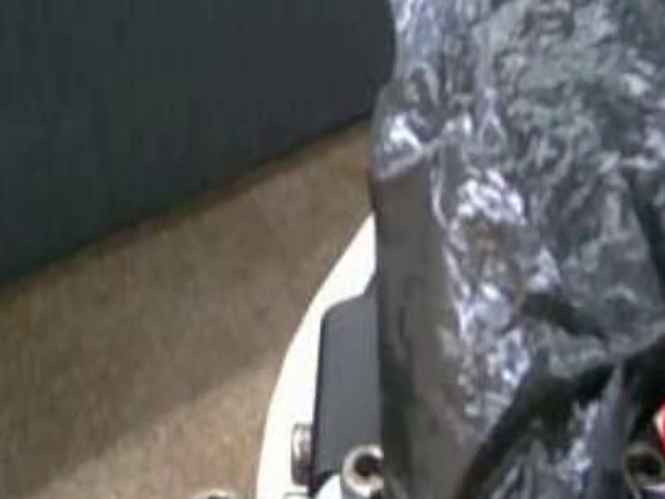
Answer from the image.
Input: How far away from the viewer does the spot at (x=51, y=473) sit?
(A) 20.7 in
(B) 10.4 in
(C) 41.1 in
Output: A
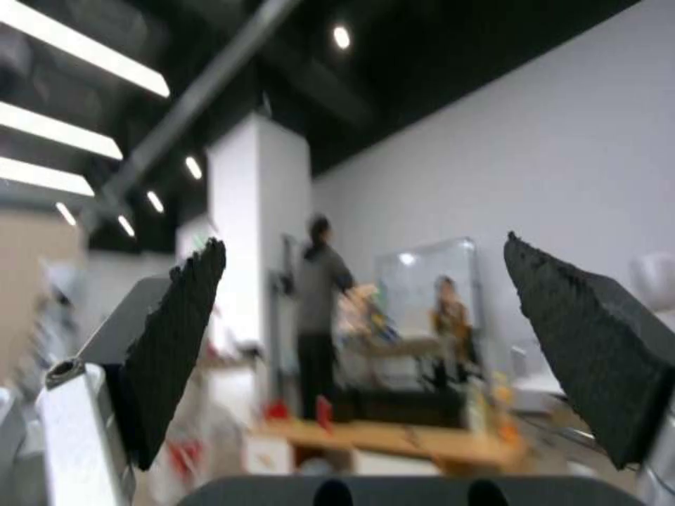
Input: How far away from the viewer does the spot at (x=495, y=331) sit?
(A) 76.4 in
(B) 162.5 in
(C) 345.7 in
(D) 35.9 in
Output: B
